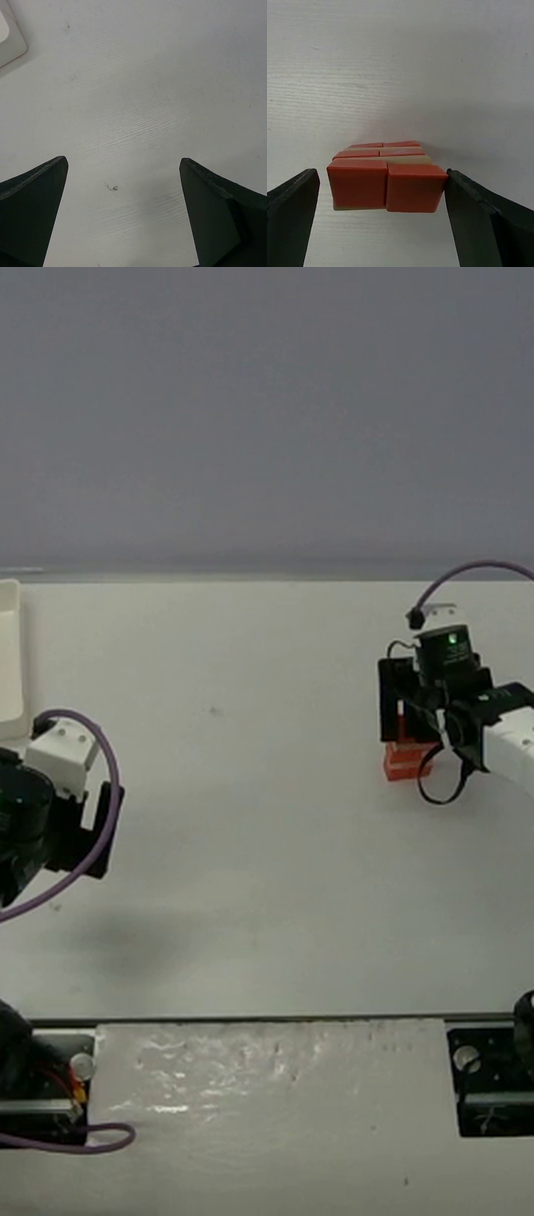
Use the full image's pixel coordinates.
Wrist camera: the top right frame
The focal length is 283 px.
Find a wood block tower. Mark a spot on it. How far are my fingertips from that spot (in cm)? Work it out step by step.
Where the fingertips would meet: at (379, 175), depth ≈ 14.9 cm
Wood block tower: at (386, 177), depth ≈ 14.0 cm
Forward = object depth − fingertip depth = 14.0 − 14.9 = -0.9 cm
Right of the fingertips ≈ 0.3 cm
Down from the fingertips ≈ -0.1 cm
Distance = √(forward² + right² + down²) = √((-0.9)² + 0.3² + (-0.1)²) = 1.0 cm
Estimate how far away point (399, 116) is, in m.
0.247
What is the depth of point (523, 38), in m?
0.240
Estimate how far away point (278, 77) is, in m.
0.246
